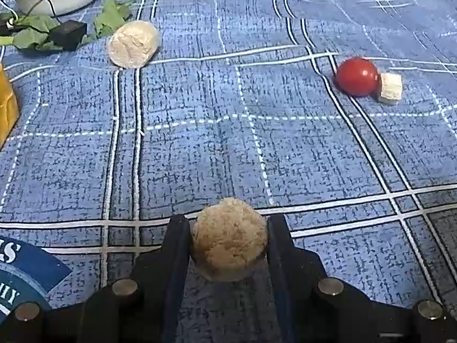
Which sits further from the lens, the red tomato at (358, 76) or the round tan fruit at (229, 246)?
the red tomato
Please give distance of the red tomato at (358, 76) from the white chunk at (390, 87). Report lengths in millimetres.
24 millimeters
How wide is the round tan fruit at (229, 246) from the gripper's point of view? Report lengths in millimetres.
25 millimeters
